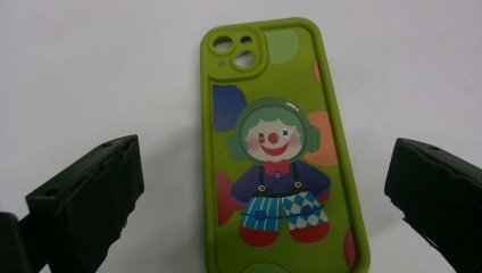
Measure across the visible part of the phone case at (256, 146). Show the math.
Physical size ≈ 7.4 cm
Endpoints: (202, 148), (344, 144)
Size in the image = √((344 − 202)² + (148 − 144)²) = 142 px
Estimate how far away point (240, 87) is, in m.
0.143
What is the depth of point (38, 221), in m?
0.054
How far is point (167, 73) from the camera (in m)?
0.162
